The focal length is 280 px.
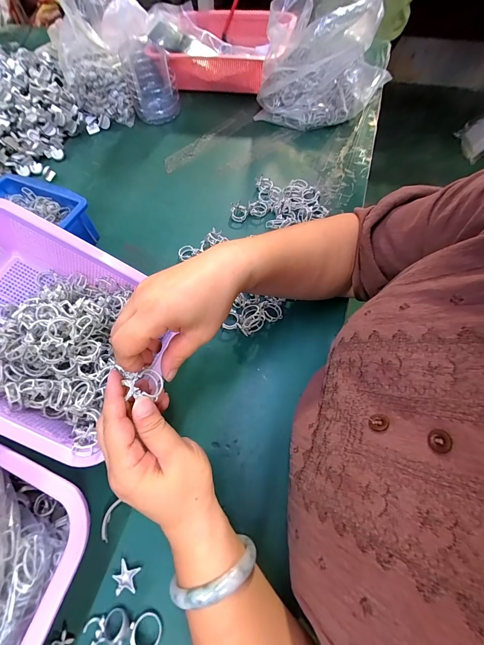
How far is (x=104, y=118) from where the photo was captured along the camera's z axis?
548 mm

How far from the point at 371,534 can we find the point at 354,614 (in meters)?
0.040

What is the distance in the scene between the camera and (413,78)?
6.373ft

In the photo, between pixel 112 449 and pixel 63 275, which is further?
pixel 63 275

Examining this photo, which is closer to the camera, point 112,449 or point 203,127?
point 112,449

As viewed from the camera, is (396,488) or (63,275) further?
(63,275)

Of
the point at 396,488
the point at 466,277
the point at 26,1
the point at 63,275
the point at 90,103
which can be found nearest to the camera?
the point at 396,488

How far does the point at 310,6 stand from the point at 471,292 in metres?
0.622

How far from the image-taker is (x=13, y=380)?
0.860 feet

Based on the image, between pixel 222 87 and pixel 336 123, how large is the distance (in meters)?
0.262

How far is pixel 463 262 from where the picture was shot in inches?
8.23

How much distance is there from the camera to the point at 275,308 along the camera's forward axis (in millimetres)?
380

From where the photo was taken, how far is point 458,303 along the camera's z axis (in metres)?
0.204

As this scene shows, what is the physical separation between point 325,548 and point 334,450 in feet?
0.190

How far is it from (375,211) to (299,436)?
231mm

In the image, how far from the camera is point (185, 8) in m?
0.588

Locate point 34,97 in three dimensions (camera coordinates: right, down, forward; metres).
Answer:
(-0.428, -0.465, 0.516)

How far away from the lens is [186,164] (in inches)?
20.24

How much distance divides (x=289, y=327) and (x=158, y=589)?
0.291m

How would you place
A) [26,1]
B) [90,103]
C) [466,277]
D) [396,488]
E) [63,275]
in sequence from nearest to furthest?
[396,488] < [466,277] < [63,275] < [90,103] < [26,1]

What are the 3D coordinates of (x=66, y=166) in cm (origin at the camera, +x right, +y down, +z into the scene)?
(-35.3, -31.5, 51.8)

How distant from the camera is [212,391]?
13.32 inches

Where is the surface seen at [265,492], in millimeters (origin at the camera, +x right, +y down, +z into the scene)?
(20, 168, 296)
